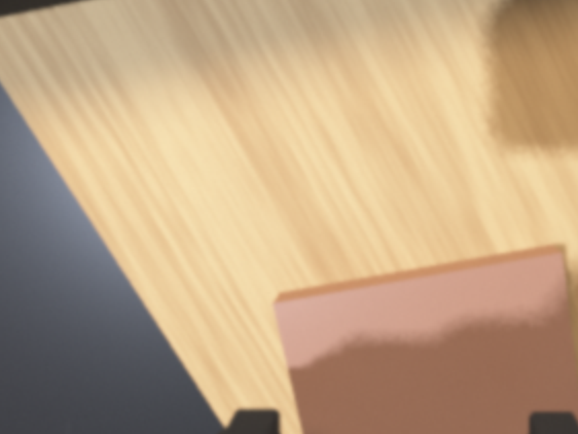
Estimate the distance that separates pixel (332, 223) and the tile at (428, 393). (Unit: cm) 3.9 centimetres
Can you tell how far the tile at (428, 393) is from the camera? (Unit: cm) 14.0 centimetres
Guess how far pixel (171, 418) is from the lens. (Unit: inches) 6.2 inches
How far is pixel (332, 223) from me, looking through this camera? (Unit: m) 0.147 metres
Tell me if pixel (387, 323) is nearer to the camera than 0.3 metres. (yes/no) yes
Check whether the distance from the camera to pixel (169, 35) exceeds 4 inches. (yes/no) yes
